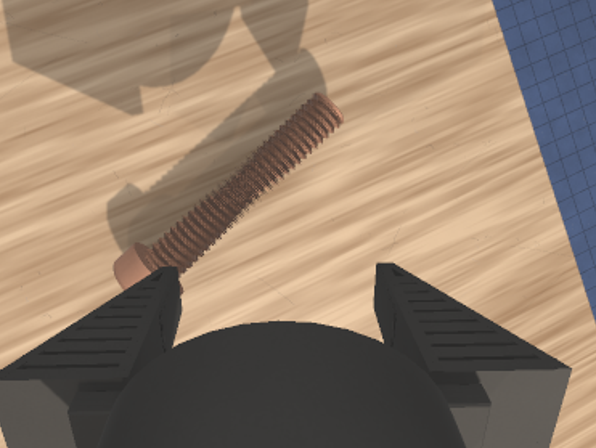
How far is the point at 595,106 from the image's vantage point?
116.5 cm

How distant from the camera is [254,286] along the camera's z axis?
0.772 ft

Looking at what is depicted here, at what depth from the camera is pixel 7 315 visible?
211 millimetres

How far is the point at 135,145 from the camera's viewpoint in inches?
8.20

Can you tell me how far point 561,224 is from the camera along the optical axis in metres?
0.270

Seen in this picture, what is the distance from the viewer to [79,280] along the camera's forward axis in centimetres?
21.5

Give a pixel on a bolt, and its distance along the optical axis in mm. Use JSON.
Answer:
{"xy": [233, 195], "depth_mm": 200}

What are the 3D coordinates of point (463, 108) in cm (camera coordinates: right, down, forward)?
(8.7, -6.2, 24.3)

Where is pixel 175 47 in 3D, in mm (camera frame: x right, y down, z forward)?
(-57, -82, 203)

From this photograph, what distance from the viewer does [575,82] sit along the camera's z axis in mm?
1140

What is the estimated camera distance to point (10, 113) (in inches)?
7.61
